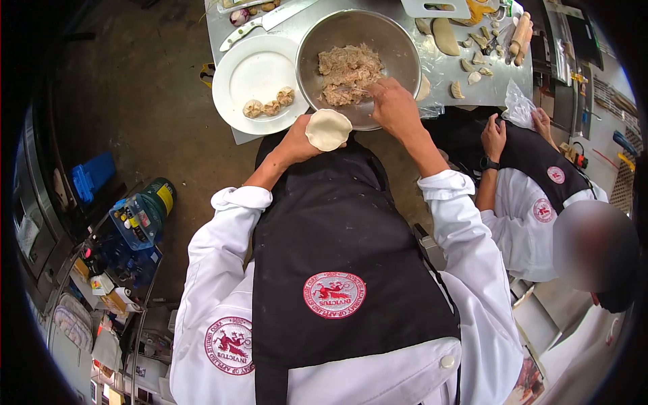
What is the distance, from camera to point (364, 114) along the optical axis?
48.8 cm

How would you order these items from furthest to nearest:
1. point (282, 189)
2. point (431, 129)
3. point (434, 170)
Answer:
point (431, 129) > point (282, 189) > point (434, 170)

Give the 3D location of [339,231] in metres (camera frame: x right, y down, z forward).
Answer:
(0.008, 0.037, 0.271)

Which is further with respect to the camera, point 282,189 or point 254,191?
point 282,189

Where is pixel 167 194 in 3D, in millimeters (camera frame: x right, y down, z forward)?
(-1229, -67, 1181)

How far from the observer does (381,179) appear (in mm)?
558

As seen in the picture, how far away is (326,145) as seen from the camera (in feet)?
1.251

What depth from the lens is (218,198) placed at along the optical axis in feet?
1.143

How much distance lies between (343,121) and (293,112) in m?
0.171

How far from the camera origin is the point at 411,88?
0.411 m

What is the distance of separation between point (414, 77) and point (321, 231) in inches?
16.00

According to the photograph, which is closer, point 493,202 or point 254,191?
point 254,191

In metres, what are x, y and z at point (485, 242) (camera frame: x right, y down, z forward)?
(0.240, 0.062, 0.259)

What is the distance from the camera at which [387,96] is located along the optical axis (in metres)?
0.324

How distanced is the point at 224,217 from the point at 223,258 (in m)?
0.077

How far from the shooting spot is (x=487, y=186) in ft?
1.674

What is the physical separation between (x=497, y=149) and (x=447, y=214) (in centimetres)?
39.9

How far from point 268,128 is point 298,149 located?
177 mm

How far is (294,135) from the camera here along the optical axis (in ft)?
1.200

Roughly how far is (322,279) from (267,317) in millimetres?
74

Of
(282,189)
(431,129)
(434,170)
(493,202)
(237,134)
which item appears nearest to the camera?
(434,170)

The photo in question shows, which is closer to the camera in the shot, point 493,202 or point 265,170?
point 265,170

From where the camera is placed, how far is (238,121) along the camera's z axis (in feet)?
1.484
